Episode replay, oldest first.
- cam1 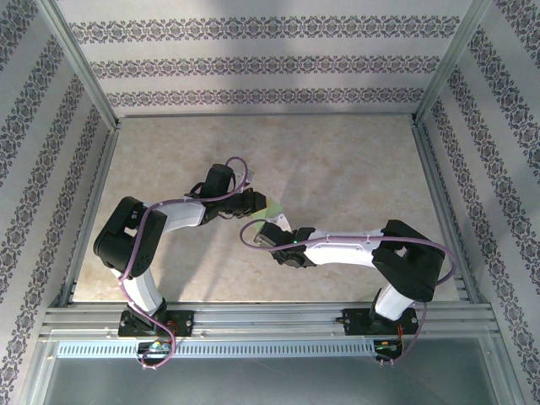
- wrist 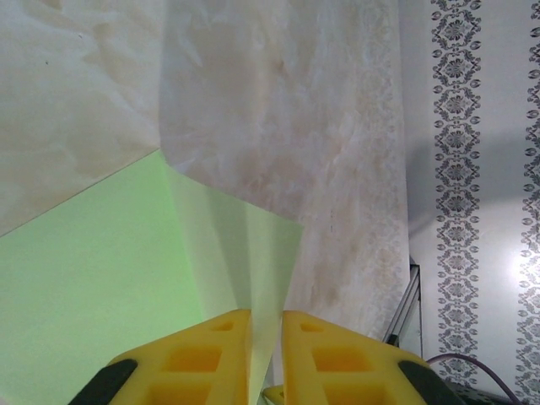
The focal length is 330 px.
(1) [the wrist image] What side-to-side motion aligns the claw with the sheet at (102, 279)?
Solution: Left: 2.6 in
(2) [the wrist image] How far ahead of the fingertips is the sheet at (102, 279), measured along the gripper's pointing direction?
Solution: About 1.4 in
